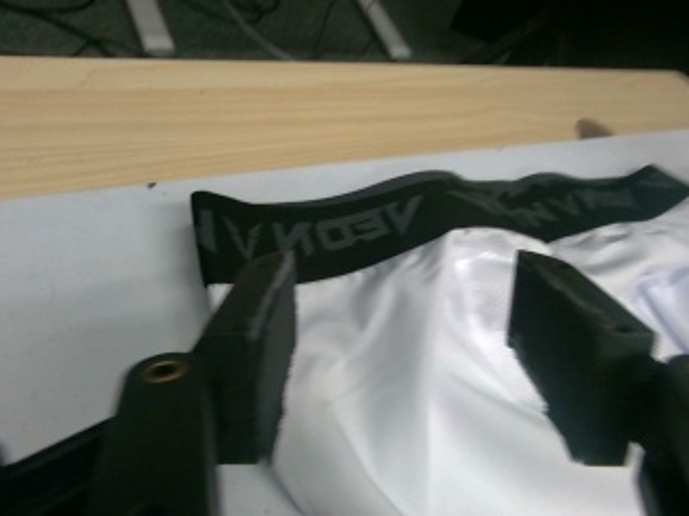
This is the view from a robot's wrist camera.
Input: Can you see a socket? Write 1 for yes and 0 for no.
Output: 0
Input: How much distance separates the camera from the white cloth seen at [414, 377]? Round it. Write numbers in words.
Output: nineteen centimetres
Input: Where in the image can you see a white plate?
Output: not in view
Input: What's the distance between the spot at pixel [199, 392] and the spot at pixel [384, 433]? Round it. Write numbers in words.
Output: thirteen centimetres
Input: Which is farther from the spot the photo was taken from, the spot at pixel [147, 327] or the spot at pixel [547, 231]?
Output: the spot at pixel [547, 231]
